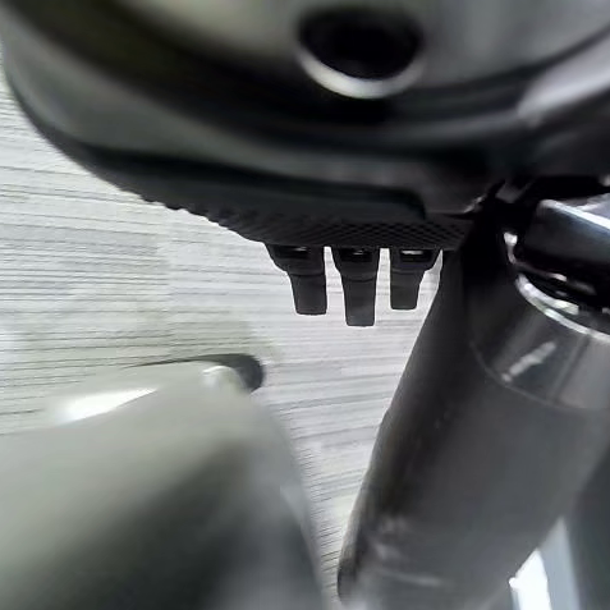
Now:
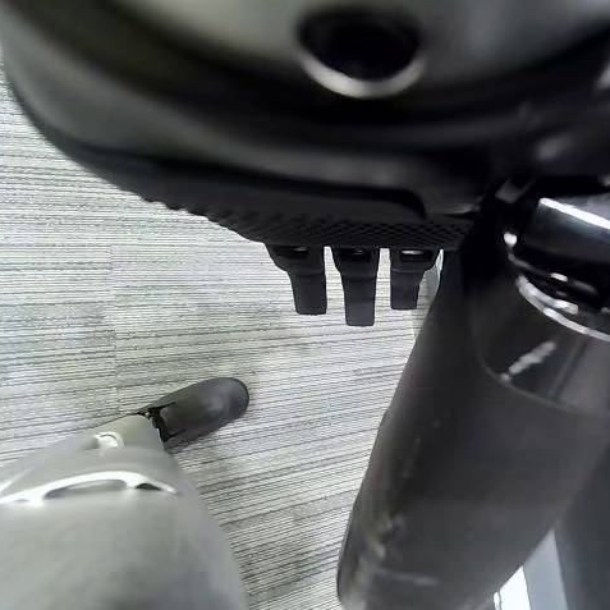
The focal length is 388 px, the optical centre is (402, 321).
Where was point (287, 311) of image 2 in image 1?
hidden
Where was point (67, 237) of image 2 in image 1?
hidden
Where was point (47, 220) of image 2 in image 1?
hidden
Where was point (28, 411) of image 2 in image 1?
[79, 326]
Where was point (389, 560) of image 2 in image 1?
on the gripper
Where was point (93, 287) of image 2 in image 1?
[144, 219]
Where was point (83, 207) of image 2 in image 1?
hidden
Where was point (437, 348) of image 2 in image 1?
on the gripper
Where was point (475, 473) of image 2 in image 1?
on the gripper
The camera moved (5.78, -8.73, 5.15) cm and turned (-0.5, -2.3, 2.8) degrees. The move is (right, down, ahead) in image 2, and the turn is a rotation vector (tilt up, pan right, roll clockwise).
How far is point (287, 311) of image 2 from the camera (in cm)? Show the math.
In image 1: hidden, so can't triangulate
Estimated depth ≈ 62.0 cm
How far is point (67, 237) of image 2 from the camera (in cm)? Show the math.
In image 1: hidden, so can't triangulate
Estimated depth ≈ 51.4 cm
